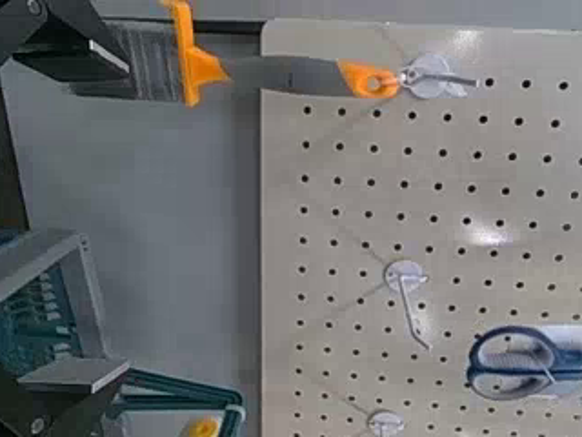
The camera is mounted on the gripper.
- What's the camera's distance to the crate @ (31, 301)?
A: 821mm B: 330mm C: 1295mm D: 520mm
- B
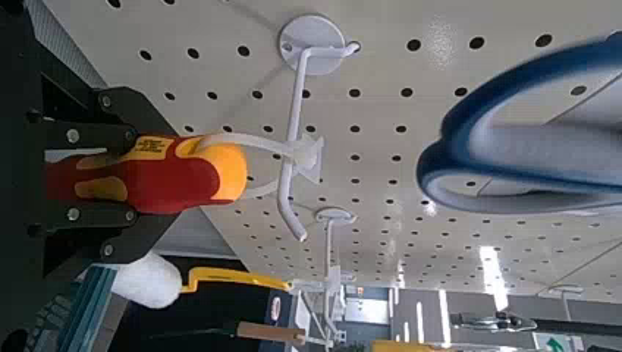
- What's the camera's distance to point (129, 270)?
A: 407mm B: 250mm C: 1075mm D: 662mm
- B
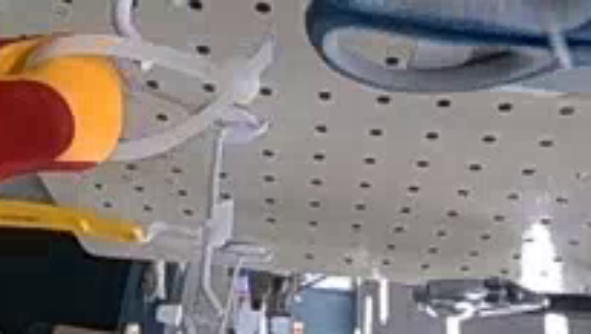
- What's the camera's distance to point (278, 231)?
A: 452mm B: 223mm
- A
